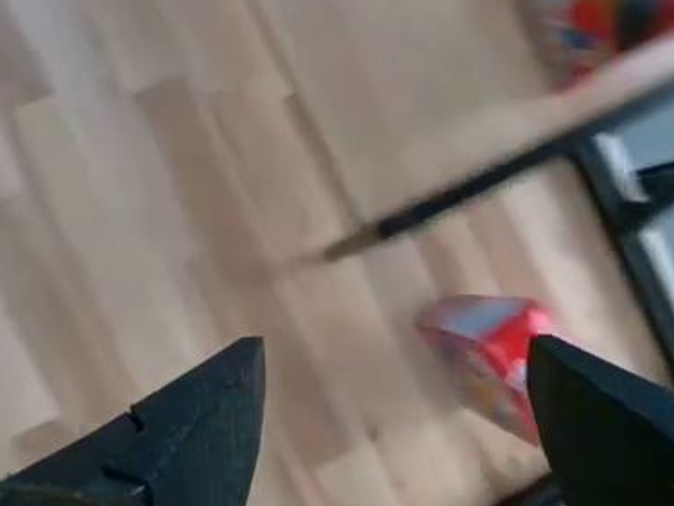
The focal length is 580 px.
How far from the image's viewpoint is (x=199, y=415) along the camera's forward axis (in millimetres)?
74

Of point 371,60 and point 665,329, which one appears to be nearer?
point 371,60

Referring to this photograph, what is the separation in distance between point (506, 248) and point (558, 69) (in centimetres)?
18.5

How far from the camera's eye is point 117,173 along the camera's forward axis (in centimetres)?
39.5

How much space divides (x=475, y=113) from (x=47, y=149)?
0.28 m

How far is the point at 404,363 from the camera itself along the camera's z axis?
0.42m

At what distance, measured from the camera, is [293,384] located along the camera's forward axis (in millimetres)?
407

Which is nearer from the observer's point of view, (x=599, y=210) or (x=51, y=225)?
(x=51, y=225)

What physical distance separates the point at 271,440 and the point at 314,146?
0.686 feet

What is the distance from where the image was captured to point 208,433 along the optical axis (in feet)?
0.25

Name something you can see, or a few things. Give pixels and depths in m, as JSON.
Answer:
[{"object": "red box", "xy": [492, 357], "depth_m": 0.305}]

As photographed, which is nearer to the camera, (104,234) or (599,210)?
(104,234)

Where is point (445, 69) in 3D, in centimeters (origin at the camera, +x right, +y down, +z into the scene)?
(5.2, -8.8, 28.0)

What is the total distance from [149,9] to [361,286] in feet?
0.79

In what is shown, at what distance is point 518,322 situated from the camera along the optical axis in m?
0.30

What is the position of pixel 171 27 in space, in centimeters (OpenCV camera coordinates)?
(-11.5, -15.6, 40.6)

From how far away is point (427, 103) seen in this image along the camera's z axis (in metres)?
0.28

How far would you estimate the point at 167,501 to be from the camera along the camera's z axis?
6.4 centimetres
